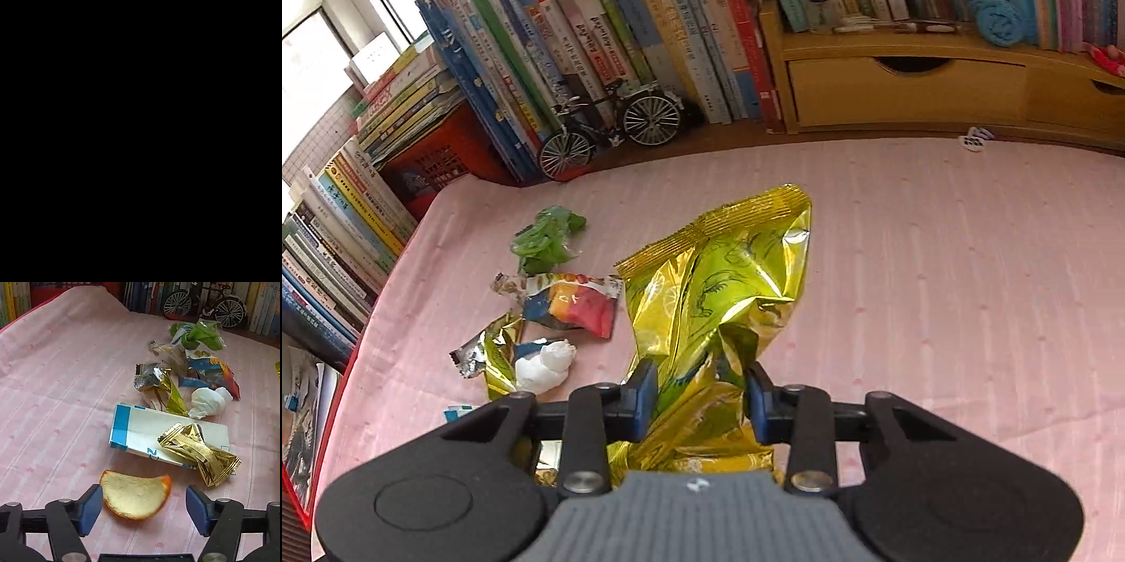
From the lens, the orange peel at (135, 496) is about 0.181 m away.
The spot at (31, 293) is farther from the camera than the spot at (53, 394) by 0.192 m.
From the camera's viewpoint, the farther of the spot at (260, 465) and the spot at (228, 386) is the spot at (228, 386).
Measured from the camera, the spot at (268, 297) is 0.395 m away.
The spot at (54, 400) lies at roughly 0.269 m from the camera.
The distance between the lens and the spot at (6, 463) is 0.209 m.
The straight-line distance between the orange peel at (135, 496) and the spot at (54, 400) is 0.154 m.
